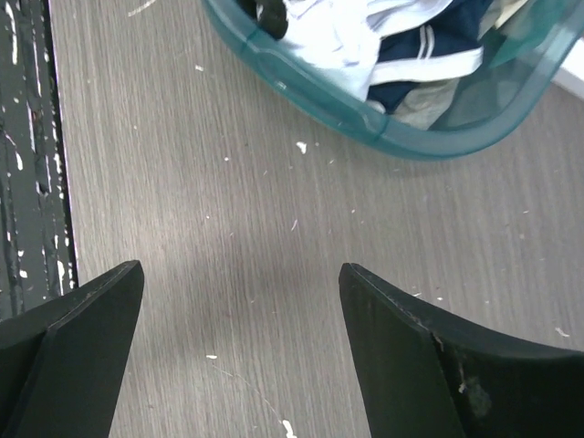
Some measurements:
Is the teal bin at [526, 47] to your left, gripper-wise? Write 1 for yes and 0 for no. 0
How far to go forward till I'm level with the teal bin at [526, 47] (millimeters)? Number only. 194
